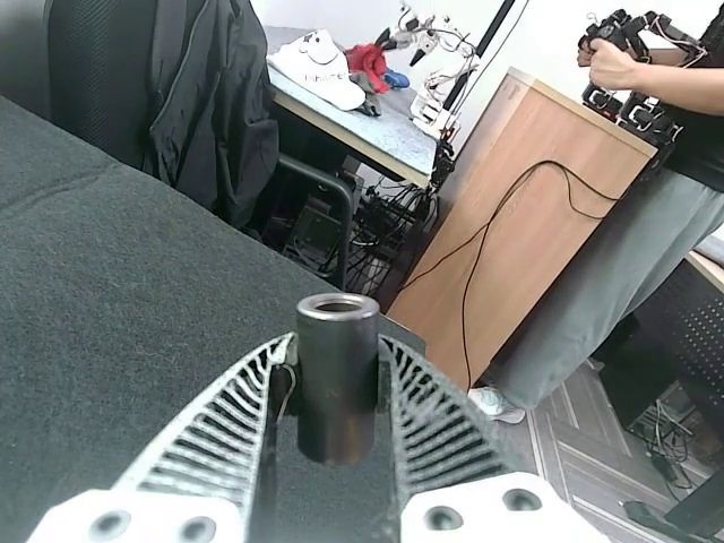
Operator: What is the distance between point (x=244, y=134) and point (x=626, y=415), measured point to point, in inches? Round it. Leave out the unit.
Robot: 80
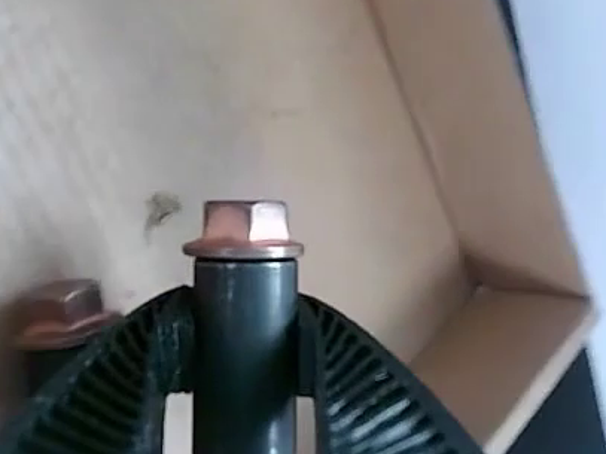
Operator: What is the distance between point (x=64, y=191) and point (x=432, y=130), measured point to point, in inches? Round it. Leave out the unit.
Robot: 5
